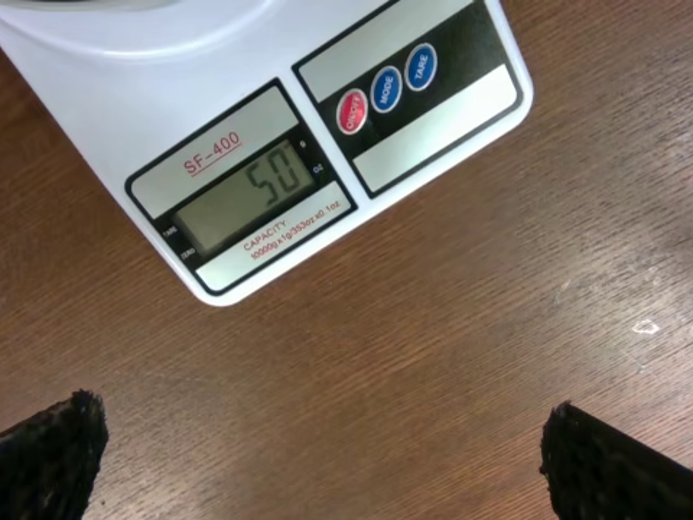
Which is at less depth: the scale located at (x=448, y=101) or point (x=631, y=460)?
Point (x=631, y=460)
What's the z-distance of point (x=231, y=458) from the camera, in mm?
Around 223 millimetres
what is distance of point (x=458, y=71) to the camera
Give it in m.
Around 0.170 metres
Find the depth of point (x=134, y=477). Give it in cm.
Around 22.1 centimetres
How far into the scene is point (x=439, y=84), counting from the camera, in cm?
Around 17.1 centimetres
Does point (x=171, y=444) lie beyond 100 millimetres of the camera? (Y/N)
Y
